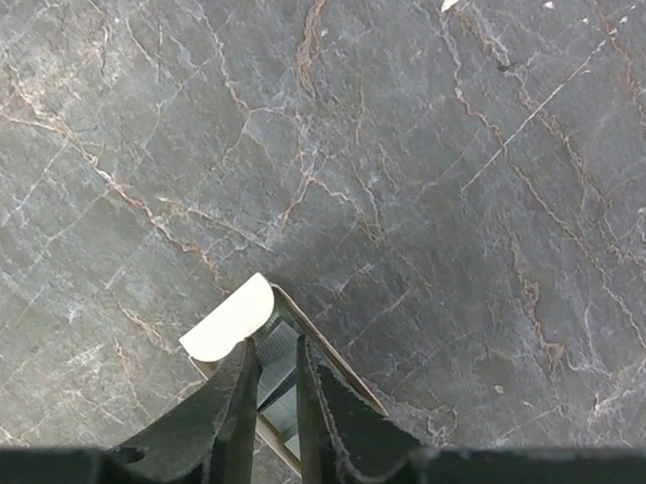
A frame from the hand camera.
How big is the gap between the gripper tips and the stapler seen at (229, 321), in inches?
=> 0.6 inches
